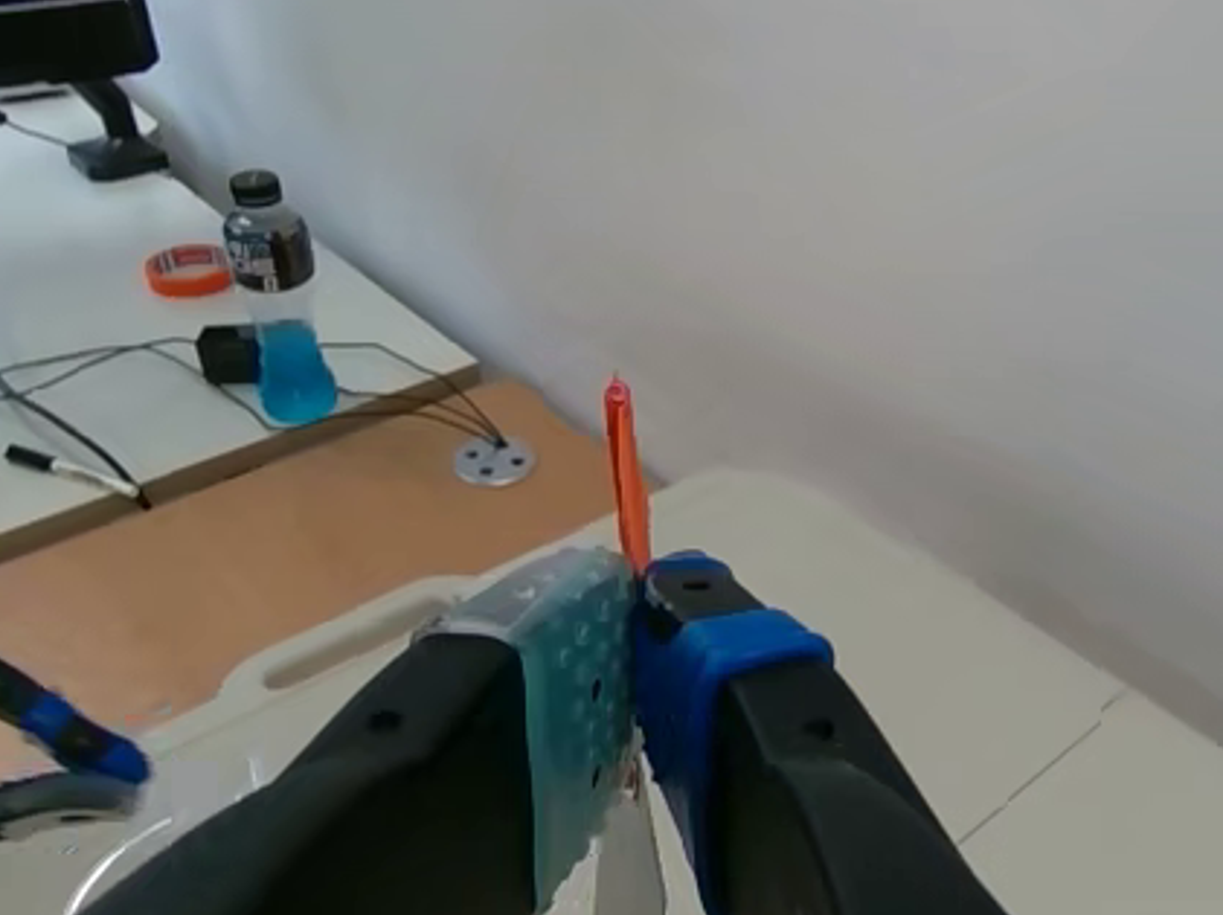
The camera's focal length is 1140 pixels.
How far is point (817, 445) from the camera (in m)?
0.878
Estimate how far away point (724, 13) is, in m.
0.764
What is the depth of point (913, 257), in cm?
73.6
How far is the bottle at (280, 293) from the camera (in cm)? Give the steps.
True span ~ 22.4 cm
Edges: (253, 172), (308, 419)
Span in the image = sqrt((308 - 253)**2 + (419 - 172)**2) = 253 px
Distance from the camera = focal length * true span / span in the image = 1140 * 22.4 / 253 = 100.9 cm
